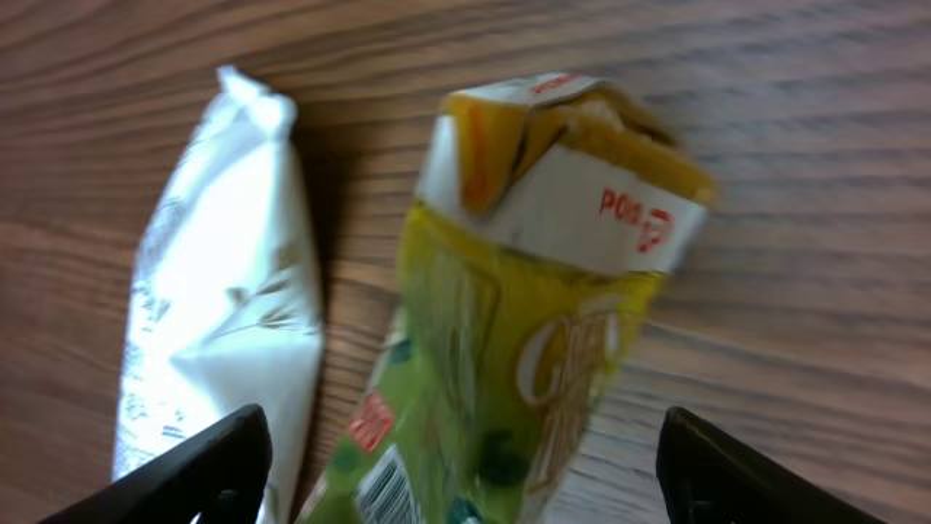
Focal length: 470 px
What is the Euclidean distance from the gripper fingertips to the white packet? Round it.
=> 8 centimeters
